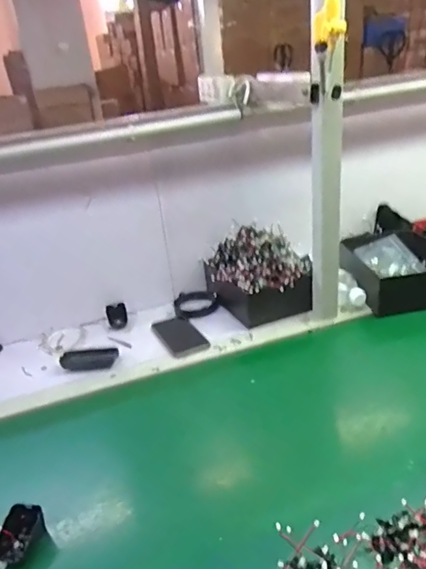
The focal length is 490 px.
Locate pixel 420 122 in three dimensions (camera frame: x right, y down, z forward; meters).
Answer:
(0.534, -0.409, 1.334)

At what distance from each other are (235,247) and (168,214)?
0.677 feet

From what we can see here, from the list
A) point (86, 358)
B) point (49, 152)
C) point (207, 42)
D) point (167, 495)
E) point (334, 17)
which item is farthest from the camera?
point (207, 42)

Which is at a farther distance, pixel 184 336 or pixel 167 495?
pixel 184 336

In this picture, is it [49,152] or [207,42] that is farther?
[207,42]

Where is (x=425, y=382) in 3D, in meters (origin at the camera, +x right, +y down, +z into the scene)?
(0.400, 0.186, 0.911)

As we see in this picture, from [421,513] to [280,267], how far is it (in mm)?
561

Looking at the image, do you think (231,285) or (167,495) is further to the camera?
(231,285)

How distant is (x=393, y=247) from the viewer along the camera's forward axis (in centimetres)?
115.4

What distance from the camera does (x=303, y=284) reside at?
99.3 cm

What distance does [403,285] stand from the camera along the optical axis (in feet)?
3.226

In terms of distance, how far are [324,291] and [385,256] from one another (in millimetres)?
254

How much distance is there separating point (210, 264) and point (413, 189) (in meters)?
0.687

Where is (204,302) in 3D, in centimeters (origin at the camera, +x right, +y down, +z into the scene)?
(-1.9, 4.5, 109.8)

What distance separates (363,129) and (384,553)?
103.3 centimetres

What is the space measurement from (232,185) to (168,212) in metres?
0.163

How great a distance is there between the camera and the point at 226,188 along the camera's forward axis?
1.192 meters

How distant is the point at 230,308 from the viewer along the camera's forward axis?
1018mm

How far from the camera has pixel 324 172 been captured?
0.880 m

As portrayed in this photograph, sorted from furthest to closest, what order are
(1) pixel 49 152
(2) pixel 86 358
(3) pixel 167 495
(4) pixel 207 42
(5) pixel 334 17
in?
(4) pixel 207 42 → (1) pixel 49 152 → (2) pixel 86 358 → (5) pixel 334 17 → (3) pixel 167 495

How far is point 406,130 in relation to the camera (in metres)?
1.325

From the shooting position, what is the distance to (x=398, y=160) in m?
1.368

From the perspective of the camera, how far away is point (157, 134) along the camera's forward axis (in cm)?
106.0
